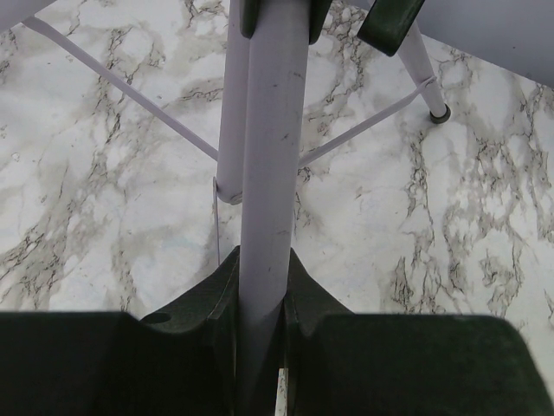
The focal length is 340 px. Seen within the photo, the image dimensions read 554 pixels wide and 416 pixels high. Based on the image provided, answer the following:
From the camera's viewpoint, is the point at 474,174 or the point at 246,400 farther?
the point at 474,174

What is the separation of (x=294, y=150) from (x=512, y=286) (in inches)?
12.31

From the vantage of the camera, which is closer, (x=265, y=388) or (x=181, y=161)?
(x=265, y=388)

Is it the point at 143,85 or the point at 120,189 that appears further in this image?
the point at 143,85

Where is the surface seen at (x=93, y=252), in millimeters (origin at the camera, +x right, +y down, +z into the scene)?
(-132, 29, 238)

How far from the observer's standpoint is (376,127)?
339 millimetres

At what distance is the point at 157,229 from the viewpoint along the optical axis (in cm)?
25.4

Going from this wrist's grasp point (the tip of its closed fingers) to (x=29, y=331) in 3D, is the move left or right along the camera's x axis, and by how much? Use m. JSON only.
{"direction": "left", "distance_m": 0.018}

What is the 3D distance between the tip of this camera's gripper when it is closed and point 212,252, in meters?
0.117

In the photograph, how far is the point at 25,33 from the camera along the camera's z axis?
0.294 meters

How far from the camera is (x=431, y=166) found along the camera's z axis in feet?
1.101

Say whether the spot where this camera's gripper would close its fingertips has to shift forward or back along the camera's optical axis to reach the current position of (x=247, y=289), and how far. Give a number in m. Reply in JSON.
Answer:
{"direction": "back", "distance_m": 0.058}

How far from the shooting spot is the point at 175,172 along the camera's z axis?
27.5cm

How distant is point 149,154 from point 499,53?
0.453 meters

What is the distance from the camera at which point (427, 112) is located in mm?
363

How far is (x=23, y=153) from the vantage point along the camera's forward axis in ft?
0.834

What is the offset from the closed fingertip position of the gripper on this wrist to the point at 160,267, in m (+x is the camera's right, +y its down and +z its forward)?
(-0.079, 0.021, 0.095)

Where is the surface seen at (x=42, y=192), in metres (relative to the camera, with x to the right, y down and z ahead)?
(-0.174, -0.014, 0.246)

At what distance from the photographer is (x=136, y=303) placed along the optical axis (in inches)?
9.12

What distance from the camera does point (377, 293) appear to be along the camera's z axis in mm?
273

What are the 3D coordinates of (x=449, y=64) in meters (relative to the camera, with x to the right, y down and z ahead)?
(0.203, -0.177, 0.402)

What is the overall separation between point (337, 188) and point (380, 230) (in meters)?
0.053

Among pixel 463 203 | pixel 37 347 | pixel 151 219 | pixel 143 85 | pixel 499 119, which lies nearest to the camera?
pixel 37 347

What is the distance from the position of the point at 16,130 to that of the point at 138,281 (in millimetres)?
155

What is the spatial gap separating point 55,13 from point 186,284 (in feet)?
0.921

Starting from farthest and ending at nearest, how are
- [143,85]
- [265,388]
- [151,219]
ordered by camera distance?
1. [143,85]
2. [151,219]
3. [265,388]

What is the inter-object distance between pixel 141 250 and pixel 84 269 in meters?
0.039
